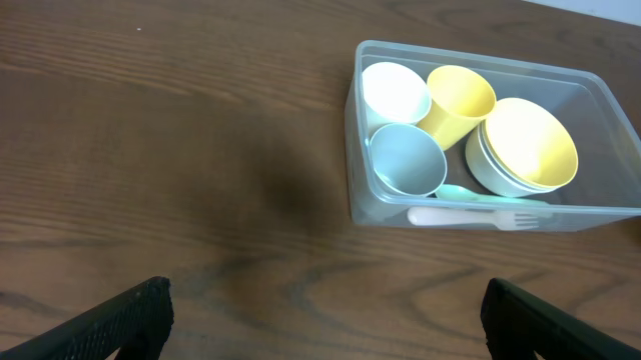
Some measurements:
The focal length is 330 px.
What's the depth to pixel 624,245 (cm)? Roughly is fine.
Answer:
Relative to the camera, pixel 624,245 sits at a depth of 41 cm.
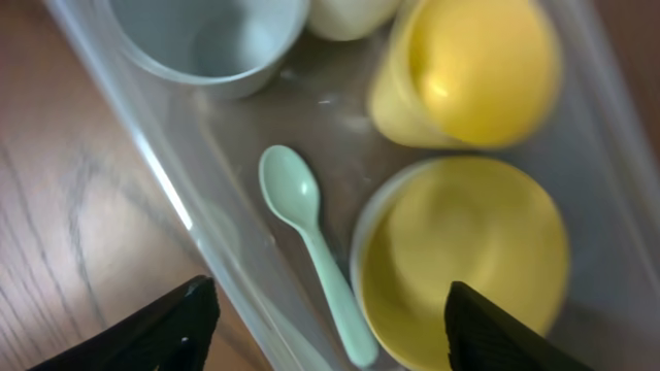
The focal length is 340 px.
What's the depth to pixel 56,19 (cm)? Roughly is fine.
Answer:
Relative to the camera, pixel 56,19 sits at a depth of 20 cm.
